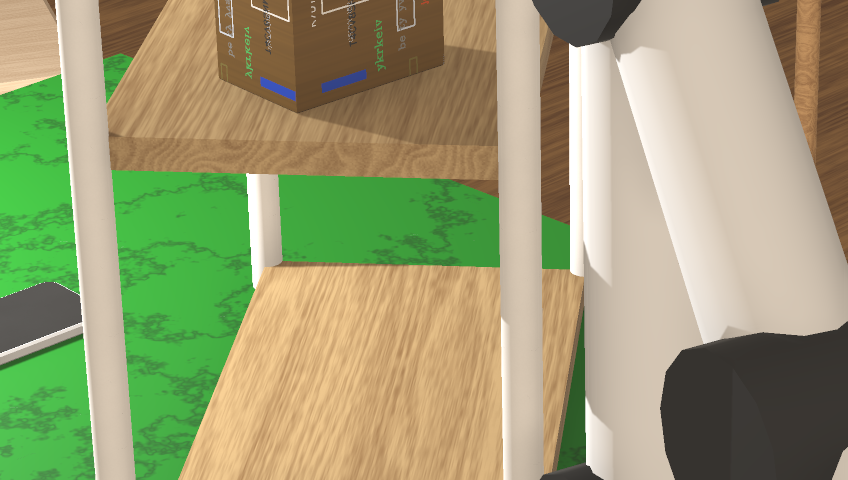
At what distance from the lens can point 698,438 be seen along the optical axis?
1.19 meters

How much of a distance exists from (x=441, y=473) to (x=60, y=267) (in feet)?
1.37

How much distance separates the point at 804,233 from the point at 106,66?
1.19 m

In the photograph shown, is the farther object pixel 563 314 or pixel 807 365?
pixel 563 314

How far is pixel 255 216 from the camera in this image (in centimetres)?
189.3

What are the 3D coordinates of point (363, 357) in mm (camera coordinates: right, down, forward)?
(-38, 73, 1784)

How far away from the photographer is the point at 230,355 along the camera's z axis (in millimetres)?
1791

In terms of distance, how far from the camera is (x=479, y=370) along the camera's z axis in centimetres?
176.4

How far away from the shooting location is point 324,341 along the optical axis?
5.923 feet

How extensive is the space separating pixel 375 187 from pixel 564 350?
1.065ft

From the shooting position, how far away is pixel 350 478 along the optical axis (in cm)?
164.6

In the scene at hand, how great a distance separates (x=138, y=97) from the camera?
1.46 m

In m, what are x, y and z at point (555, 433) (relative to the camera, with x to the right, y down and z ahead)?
(0.078, 0.114, 1.689)

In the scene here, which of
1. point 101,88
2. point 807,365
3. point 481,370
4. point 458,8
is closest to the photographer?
point 807,365

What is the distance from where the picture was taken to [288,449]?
167.9cm

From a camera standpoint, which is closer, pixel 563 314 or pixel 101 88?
pixel 101 88

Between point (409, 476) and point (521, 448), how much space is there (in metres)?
0.21

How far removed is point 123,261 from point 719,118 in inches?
32.41

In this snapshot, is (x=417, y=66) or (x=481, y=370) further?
(x=481, y=370)

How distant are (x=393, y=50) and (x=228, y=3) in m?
0.09

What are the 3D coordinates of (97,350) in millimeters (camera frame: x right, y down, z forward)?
(-165, 56, 1450)

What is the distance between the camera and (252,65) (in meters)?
1.45

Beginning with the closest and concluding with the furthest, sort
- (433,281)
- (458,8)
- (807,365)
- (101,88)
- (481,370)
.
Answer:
(807,365)
(101,88)
(458,8)
(481,370)
(433,281)
